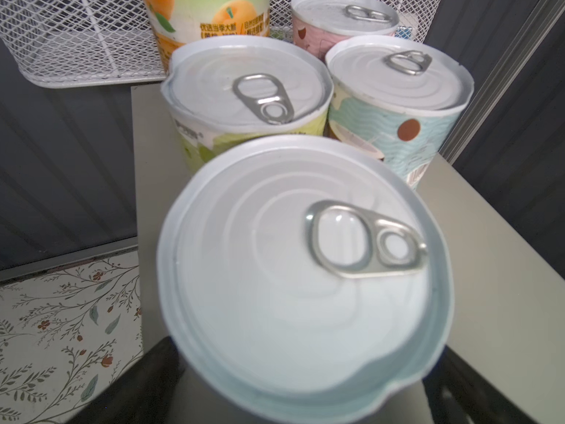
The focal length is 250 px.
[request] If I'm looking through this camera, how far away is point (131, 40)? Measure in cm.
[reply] It's 19.9cm away.
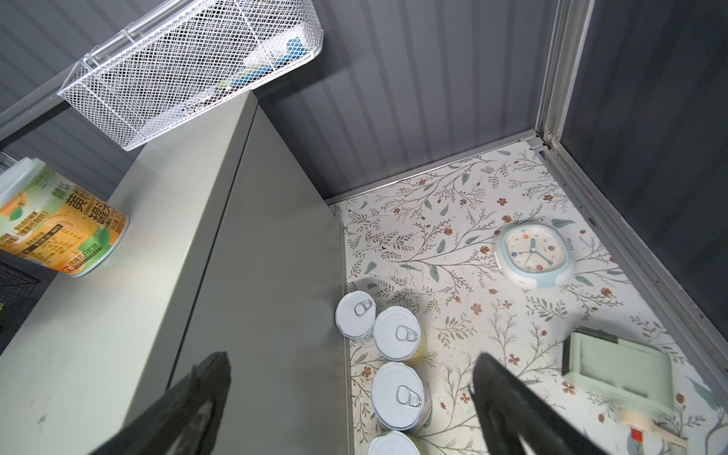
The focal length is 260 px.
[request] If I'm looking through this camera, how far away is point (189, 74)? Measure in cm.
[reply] It's 37.6cm away.
